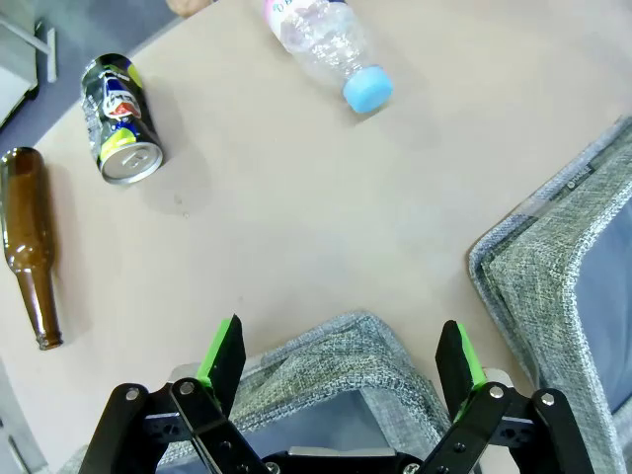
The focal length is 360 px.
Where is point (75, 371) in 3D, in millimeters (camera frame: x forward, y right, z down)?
(272, -230, 124)

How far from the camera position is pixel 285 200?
25.4cm

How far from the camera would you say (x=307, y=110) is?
10.13 inches

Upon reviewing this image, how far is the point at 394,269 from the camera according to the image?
0.782 feet

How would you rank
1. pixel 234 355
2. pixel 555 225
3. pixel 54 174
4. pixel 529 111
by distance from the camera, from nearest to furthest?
pixel 234 355 → pixel 555 225 → pixel 529 111 → pixel 54 174

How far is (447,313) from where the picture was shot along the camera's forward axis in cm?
23.0

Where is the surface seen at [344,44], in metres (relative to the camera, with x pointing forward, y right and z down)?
(0.215, 0.019, -0.132)

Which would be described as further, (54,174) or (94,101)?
(54,174)

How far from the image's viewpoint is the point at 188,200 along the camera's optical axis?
26.6 centimetres

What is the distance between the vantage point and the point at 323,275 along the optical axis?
0.804 ft

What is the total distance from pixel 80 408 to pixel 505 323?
377 mm

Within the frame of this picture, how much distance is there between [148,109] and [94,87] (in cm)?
5.6

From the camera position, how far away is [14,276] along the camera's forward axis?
296mm

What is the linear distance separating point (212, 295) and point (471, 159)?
213 millimetres

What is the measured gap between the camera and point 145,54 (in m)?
0.290

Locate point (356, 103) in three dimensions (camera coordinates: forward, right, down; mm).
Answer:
(219, 27, -90)

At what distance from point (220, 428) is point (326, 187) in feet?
0.634

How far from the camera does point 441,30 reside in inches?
9.69

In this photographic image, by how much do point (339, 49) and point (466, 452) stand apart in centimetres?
23.1

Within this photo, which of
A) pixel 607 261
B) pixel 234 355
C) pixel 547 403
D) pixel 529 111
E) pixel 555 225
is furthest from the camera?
pixel 529 111

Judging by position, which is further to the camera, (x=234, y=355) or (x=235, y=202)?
(x=235, y=202)

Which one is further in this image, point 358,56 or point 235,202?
point 235,202

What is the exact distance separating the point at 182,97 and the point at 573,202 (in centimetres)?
30.1
